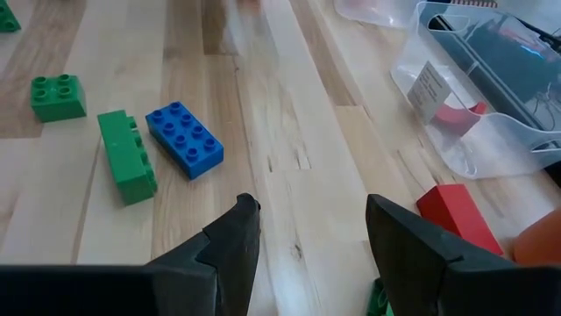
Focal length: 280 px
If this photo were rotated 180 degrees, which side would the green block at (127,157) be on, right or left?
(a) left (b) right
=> b
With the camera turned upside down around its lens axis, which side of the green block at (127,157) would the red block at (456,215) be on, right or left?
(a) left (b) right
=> a
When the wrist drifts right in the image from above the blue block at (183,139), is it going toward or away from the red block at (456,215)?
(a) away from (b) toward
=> b
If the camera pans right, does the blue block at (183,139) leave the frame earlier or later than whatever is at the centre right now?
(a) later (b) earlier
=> b
